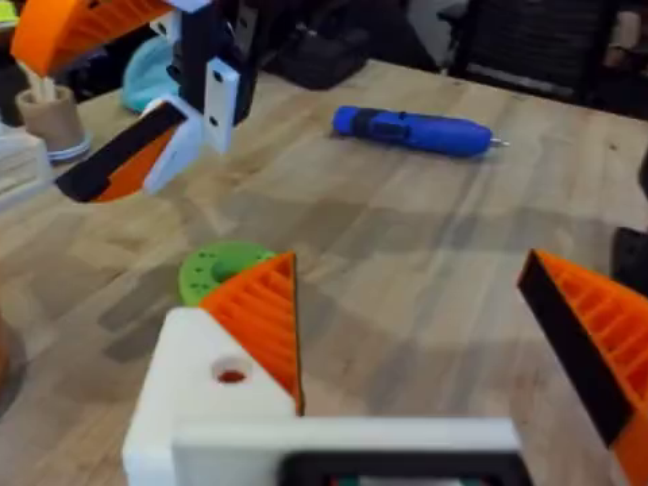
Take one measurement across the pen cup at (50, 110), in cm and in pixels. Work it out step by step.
True size ≈ 6.0 cm
Endpoints: (23, 120), (76, 101)
Apparent size = √((76 - 23)² + (120 - 101)²) = 56 px
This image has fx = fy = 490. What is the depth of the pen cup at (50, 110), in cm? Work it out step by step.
Distance = focal length × true size / apparent size = 490 × 6.0 / 56 = 52.5 cm
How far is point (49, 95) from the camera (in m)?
0.552
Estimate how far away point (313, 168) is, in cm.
59.9
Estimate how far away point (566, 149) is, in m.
0.692
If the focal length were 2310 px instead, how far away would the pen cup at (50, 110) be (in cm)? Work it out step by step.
Distance = focal length × true size / apparent size = 2310 × 6.0 / 56 = 247.5 cm
